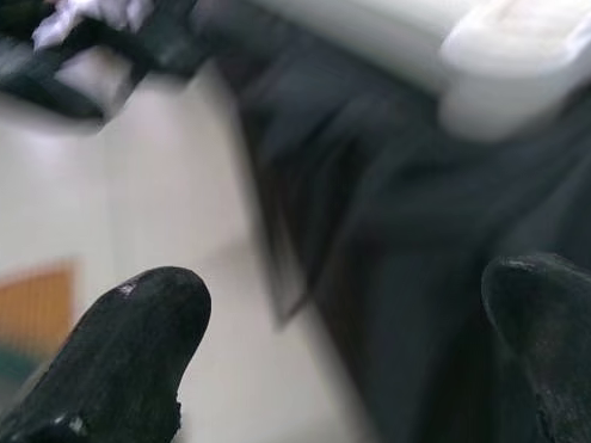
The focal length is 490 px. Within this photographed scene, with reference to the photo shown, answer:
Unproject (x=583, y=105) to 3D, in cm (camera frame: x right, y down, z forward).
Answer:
(10.1, -4.1, 16.8)

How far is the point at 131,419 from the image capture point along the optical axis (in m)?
0.07

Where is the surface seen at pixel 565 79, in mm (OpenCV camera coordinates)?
(96, -50, 171)

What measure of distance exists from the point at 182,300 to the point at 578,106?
0.15 m

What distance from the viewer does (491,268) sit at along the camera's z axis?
101mm

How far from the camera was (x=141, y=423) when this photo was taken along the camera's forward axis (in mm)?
71

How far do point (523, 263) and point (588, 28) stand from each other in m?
0.13

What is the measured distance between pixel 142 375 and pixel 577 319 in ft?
0.22

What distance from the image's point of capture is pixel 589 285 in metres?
0.08

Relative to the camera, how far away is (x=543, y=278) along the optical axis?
84 millimetres

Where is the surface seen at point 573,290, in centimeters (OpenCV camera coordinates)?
(4.5, 1.1, 7.7)

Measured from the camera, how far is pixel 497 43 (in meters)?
0.18

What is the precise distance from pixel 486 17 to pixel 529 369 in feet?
0.52

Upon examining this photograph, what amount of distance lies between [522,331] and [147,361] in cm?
6.9

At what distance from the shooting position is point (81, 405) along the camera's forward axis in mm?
60

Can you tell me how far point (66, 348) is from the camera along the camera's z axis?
0.07 metres

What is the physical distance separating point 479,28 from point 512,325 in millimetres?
144

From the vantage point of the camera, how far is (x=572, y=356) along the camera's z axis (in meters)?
0.08
